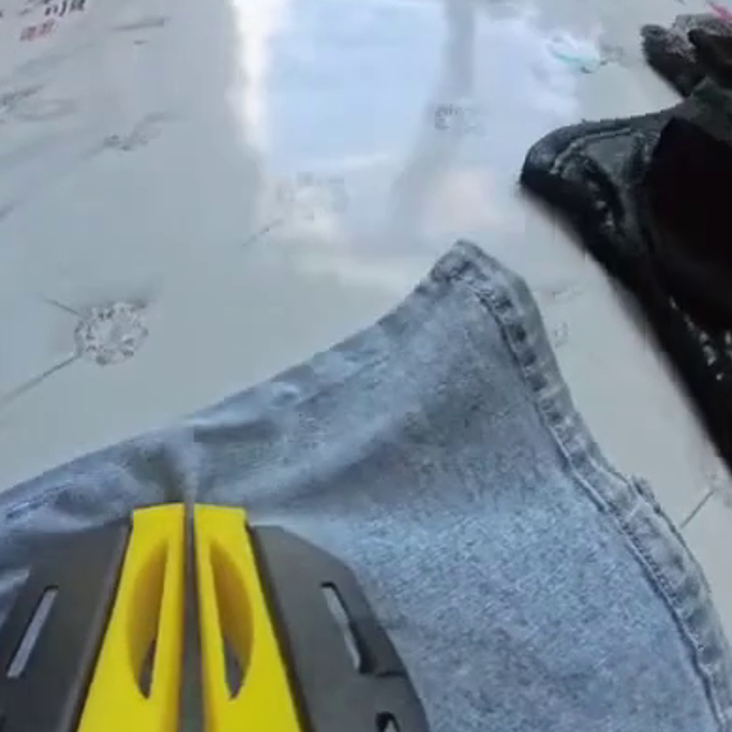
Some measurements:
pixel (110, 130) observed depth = 13in
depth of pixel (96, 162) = 12in
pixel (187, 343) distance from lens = 10in
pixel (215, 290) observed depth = 10in
